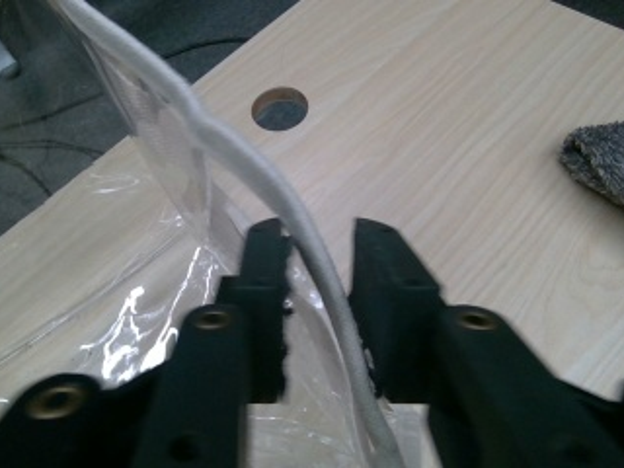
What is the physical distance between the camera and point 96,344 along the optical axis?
28.6 centimetres

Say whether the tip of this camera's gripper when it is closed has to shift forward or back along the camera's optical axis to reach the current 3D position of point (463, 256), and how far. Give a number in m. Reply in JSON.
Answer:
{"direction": "forward", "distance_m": 0.186}

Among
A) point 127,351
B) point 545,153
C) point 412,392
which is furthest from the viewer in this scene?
point 545,153

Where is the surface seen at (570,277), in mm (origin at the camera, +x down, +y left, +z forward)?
(29, -169, 289)

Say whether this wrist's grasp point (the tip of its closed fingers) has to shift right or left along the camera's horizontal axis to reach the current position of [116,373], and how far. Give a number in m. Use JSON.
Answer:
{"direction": "left", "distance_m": 0.135}

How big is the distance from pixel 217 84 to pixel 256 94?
4.0cm

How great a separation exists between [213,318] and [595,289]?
293mm

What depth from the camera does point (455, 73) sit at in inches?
14.65

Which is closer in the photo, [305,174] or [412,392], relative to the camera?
[412,392]

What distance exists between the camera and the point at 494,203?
31.5 centimetres

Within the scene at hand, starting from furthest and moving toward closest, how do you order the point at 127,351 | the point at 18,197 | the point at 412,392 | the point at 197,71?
the point at 197,71 → the point at 18,197 → the point at 127,351 → the point at 412,392

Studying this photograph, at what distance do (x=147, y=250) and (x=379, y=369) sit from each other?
27.0 centimetres

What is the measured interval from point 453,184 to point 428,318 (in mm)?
264

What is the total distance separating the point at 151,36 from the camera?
52.86 inches

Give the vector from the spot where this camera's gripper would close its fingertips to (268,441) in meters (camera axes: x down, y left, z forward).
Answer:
(0.120, 0.029, 0.142)

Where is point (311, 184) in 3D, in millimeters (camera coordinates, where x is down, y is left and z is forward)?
(-39, 1, 331)

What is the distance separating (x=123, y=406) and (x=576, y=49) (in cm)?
44.2

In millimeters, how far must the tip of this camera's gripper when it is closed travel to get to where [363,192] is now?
219

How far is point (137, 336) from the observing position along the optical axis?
28.6 cm

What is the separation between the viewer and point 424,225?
1.019 ft

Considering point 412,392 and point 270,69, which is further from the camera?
point 270,69

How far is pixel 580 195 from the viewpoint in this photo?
1.033ft

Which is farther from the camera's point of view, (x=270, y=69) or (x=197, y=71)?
(x=197, y=71)

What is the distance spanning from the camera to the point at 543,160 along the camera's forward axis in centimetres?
32.9

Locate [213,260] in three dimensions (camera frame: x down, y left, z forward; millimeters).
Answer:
(19, 73, 307)

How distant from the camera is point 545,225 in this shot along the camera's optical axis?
30.6 cm

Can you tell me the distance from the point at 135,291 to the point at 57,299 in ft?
0.201
